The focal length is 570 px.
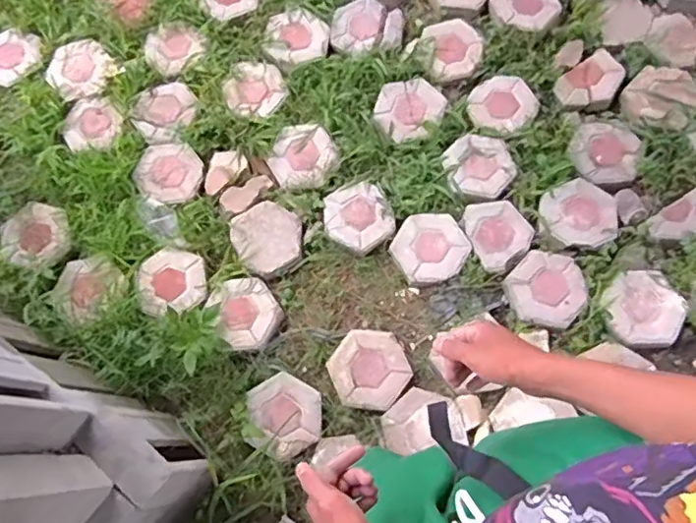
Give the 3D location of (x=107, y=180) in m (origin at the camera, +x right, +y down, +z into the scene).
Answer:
(-0.672, -0.227, 1.586)

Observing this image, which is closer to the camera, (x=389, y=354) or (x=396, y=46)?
(x=389, y=354)

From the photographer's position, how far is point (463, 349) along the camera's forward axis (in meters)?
0.62

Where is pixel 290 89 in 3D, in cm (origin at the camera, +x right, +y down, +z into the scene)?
(-17.0, -50.7, 167.5)

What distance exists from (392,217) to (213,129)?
58.4 cm

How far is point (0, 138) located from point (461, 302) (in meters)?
1.38

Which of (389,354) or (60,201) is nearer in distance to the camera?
(389,354)

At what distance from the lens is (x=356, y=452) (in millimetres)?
647

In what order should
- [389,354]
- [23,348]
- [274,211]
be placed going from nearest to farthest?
[23,348], [389,354], [274,211]

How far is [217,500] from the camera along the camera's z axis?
1.31 meters

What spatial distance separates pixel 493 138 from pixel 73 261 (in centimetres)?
121.1

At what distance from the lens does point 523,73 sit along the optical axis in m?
1.70

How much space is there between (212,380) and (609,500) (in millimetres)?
1226

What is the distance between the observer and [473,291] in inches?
59.93

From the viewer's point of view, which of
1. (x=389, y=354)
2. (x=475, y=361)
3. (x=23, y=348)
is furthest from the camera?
(x=389, y=354)

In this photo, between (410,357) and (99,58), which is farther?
(99,58)

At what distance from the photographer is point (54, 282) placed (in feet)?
4.85

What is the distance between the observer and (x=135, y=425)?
120.3 cm

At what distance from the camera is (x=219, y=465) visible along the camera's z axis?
4.208ft

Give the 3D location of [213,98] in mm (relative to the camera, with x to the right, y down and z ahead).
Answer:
(-391, -474, 1653)

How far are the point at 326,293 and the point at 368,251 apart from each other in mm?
165

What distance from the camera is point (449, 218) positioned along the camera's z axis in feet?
5.11

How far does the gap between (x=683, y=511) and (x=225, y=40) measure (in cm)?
173.8
